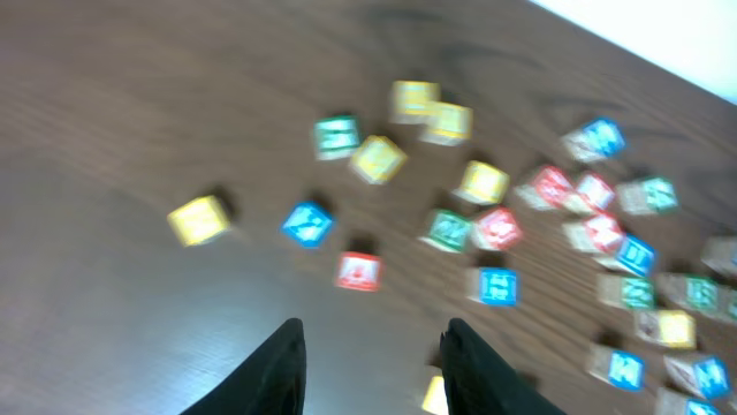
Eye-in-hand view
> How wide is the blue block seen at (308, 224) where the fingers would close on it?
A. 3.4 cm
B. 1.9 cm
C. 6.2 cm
A
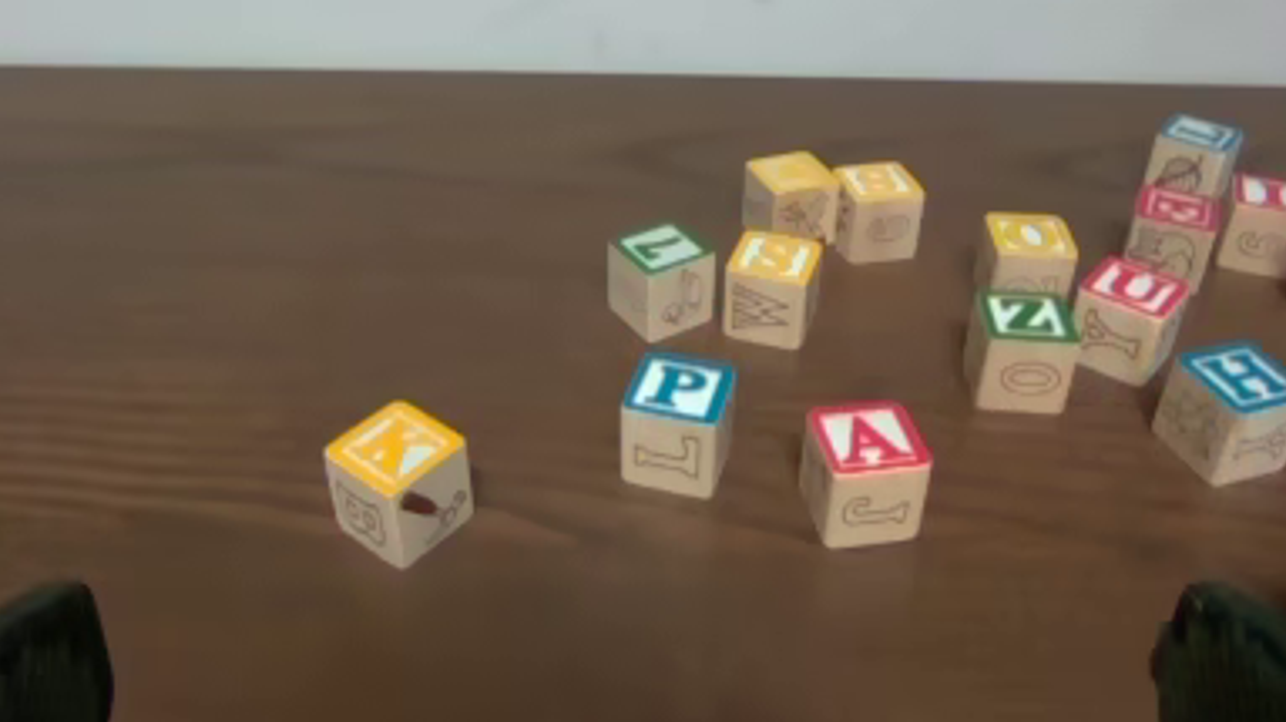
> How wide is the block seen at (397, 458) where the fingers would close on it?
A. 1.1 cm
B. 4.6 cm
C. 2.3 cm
B
